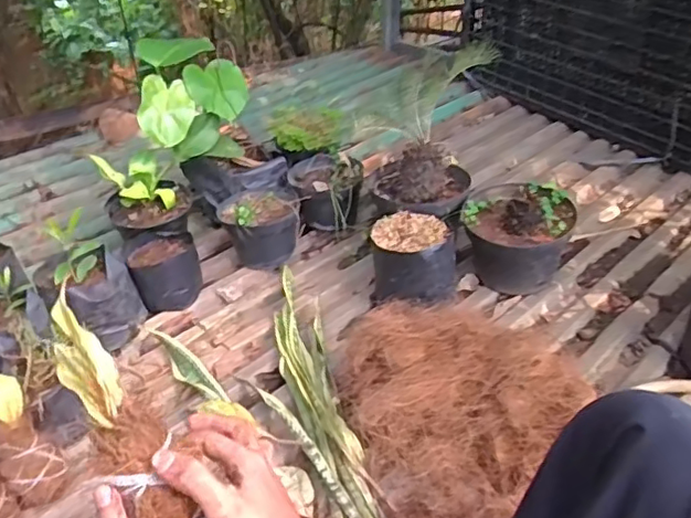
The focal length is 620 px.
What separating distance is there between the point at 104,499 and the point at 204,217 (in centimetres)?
106.8

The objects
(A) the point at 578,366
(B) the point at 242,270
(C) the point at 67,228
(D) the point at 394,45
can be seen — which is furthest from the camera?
(D) the point at 394,45

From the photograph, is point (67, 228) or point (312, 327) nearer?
point (312, 327)

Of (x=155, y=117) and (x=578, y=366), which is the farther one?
(x=155, y=117)

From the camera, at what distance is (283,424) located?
991 millimetres

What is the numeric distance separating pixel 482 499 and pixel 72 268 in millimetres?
766

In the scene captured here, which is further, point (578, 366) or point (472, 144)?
point (472, 144)

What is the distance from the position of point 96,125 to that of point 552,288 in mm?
1366

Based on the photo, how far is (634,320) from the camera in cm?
112.9

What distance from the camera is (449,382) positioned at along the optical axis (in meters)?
0.911

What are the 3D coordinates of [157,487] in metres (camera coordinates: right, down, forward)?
(-0.125, 0.152, 0.433)

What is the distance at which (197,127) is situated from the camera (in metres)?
1.255

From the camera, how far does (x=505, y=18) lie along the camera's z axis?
178.6 cm

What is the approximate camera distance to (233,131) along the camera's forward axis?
1.731 metres

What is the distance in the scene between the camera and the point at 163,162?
1.353 metres

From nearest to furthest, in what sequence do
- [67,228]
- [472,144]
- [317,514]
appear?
[317,514], [67,228], [472,144]

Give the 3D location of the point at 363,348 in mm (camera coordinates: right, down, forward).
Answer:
(28, 133, 939)

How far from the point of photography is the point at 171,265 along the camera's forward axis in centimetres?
117.9

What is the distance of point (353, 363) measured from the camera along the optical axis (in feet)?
3.070

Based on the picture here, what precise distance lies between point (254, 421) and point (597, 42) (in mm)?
1250

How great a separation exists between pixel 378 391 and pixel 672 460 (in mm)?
538

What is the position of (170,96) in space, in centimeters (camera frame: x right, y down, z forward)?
(-34.7, -32.4, 124.5)

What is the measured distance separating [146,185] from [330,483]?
2.306 ft
